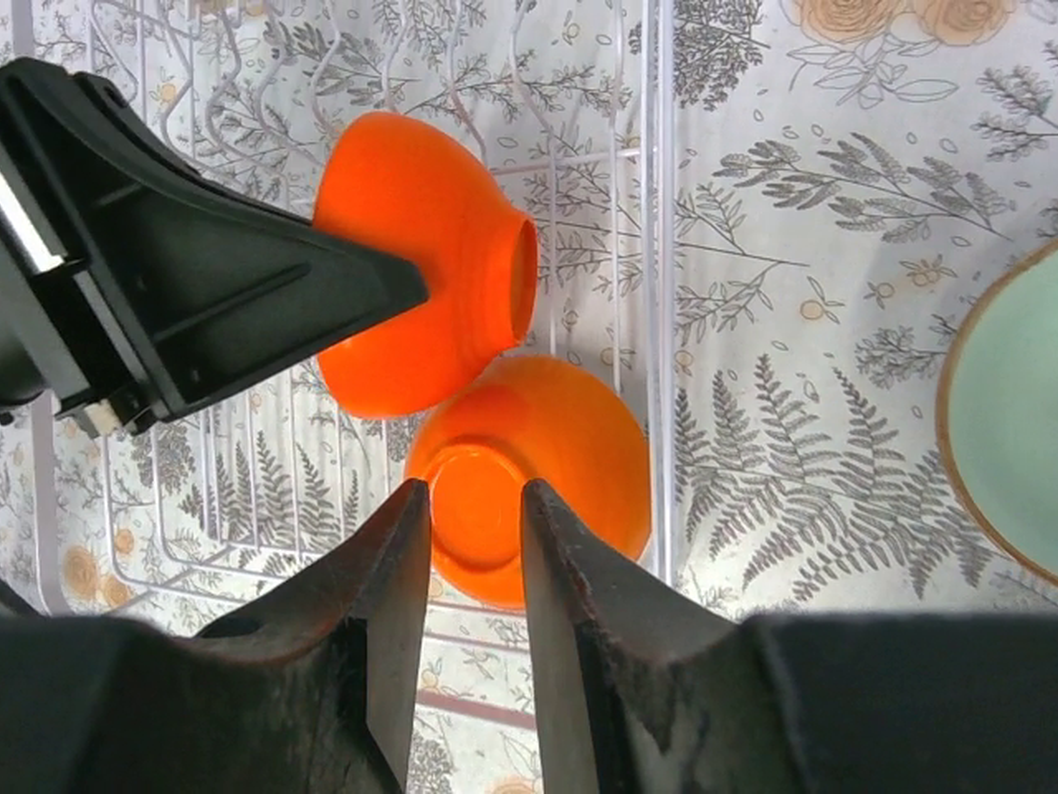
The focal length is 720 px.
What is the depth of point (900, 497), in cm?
28.7
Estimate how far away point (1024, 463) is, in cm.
24.0
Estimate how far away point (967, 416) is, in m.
0.23
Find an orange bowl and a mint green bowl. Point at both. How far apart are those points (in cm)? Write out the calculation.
Orange bowl: at (410, 199), depth ≈ 22.4 cm
Mint green bowl: at (1057, 368), depth ≈ 24.4 cm
Gap in the image plane ≈ 22.7 cm
Depth gap = 24.4 - 22.4 = 2.0 cm
Distance = √(gap in the image plane² + depth gap²) = √(22.7² + 2.0²) = 22.8 cm
